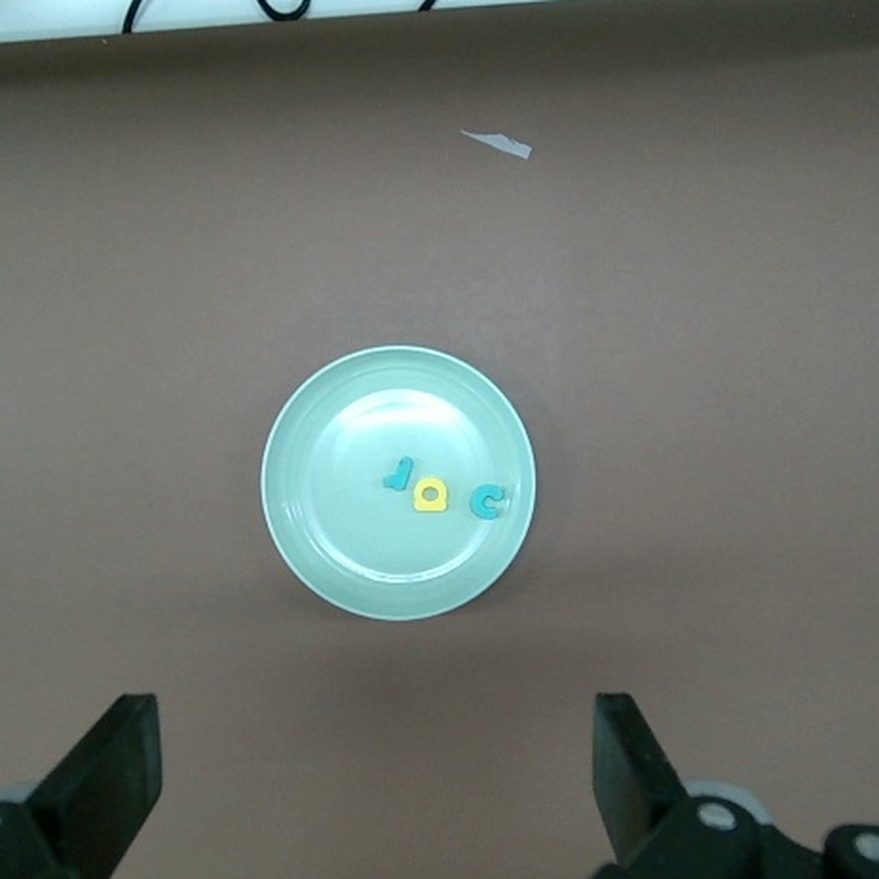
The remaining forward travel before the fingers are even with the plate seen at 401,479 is 38.1 centimeters.
